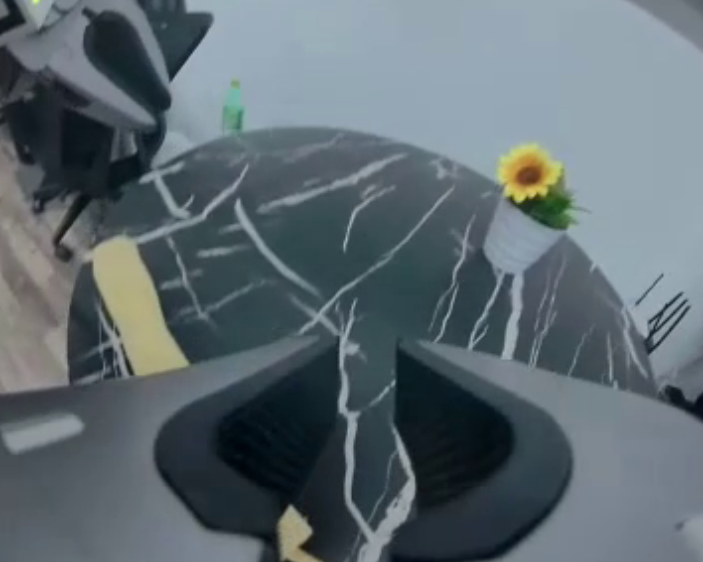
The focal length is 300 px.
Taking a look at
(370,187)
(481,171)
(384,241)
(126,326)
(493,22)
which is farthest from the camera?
(481,171)

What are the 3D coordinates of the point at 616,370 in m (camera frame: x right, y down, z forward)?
(0.344, 0.143, 0.326)

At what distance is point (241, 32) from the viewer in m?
0.84

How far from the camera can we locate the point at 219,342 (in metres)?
0.26

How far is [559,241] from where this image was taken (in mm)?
523

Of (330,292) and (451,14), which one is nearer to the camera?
(330,292)

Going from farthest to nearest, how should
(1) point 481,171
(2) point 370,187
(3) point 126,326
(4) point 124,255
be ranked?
(1) point 481,171
(2) point 370,187
(4) point 124,255
(3) point 126,326

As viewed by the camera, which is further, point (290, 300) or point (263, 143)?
point (263, 143)

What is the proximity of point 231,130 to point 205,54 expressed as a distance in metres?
0.60

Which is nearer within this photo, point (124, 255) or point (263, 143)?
point (124, 255)

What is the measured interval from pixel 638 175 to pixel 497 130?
519 millimetres

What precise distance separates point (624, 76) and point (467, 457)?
3.448ft

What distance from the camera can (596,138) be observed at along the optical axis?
0.67 meters

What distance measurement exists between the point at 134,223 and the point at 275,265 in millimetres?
176

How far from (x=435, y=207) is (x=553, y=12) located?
69.8 centimetres

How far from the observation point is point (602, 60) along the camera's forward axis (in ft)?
1.69

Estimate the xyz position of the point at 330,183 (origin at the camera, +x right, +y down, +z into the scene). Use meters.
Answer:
(-0.035, -0.155, 0.465)

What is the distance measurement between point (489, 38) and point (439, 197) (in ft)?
1.85

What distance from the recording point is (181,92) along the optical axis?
44.21 inches

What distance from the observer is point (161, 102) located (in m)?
0.20

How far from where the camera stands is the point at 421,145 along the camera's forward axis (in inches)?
35.51

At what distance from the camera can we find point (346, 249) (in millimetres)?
376

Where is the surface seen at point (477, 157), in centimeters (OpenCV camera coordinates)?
(41.4, -38.6, 86.1)
